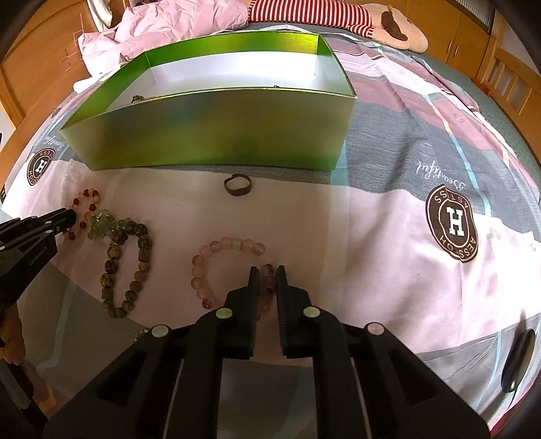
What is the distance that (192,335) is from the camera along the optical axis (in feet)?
0.202

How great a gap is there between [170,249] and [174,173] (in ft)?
0.237

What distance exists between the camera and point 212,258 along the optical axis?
134 millimetres

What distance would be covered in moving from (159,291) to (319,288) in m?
0.106

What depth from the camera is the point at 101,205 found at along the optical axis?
15.6 cm

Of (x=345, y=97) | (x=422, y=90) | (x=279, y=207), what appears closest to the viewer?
(x=345, y=97)

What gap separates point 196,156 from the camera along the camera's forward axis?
163mm

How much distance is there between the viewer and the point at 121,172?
6.86 inches

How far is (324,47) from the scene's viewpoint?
0.176m

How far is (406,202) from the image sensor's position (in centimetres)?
14.8

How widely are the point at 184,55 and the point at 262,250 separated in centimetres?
31.3

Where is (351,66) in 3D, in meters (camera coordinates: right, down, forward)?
(0.162, -0.295, 0.296)

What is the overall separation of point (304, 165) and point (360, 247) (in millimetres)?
78

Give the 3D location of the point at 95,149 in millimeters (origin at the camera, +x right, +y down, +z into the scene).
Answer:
(-173, -71, 148)

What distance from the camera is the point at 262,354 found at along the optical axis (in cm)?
10.4

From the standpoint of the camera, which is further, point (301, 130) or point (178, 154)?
point (178, 154)

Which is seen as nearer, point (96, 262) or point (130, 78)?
point (96, 262)
